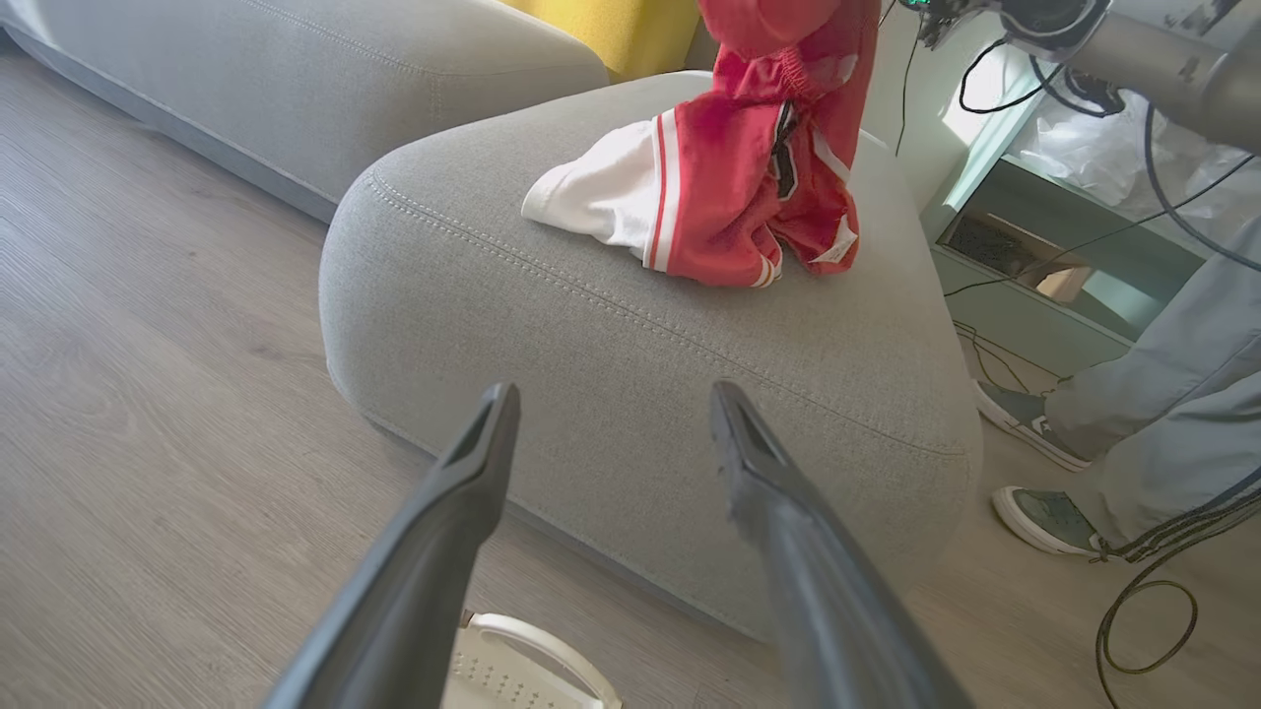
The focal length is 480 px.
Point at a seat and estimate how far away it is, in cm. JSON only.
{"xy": [513, 256], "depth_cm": 34.2}
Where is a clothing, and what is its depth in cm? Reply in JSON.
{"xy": [728, 186], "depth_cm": 33.2}
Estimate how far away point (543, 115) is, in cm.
50.2
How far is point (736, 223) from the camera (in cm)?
33.5
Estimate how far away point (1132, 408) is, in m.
0.782
